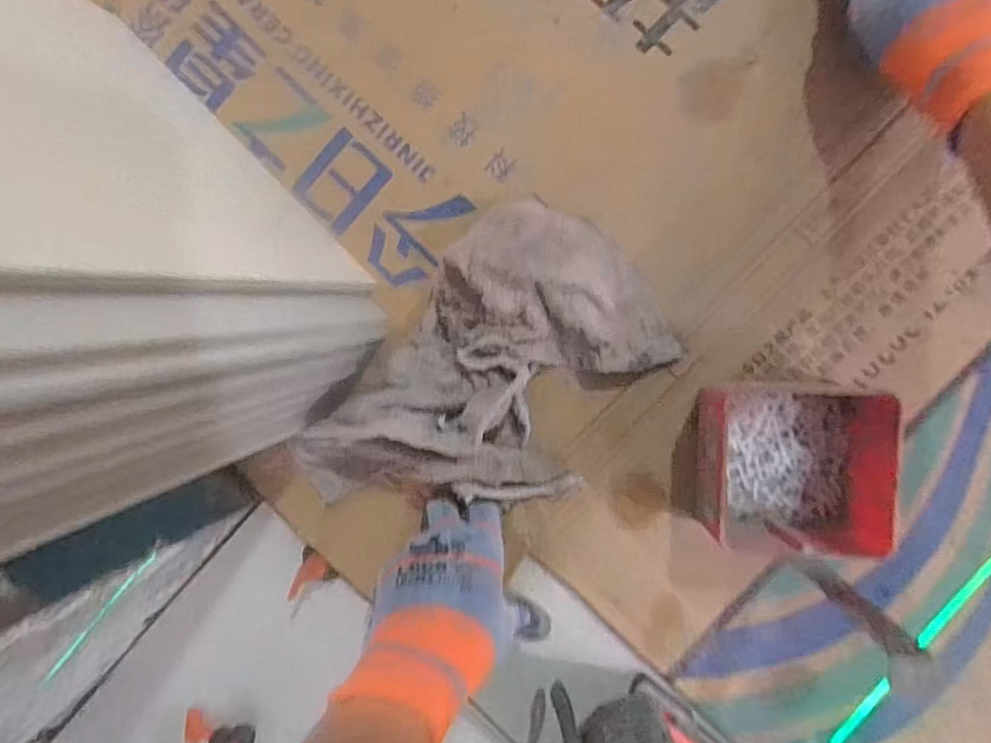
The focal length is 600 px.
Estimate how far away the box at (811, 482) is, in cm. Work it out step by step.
Endpoints: (695, 470), (900, 470)
True span ≈ 12.7 cm
Span in the image = 900 − 695 = 205 px
Depth = focal length × true span ÷ span in the image = 600 × 12.7 ÷ 205 = 37.2 cm
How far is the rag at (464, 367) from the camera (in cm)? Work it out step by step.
Endpoints: (567, 213), (335, 492)
True span ≈ 23.1 cm
Span in the image = √((567 − 335)² + (492 − 213)²) = 363 px
Depth = focal length × true span ÷ span in the image = 600 × 23.1 ÷ 363 = 38.2 cm
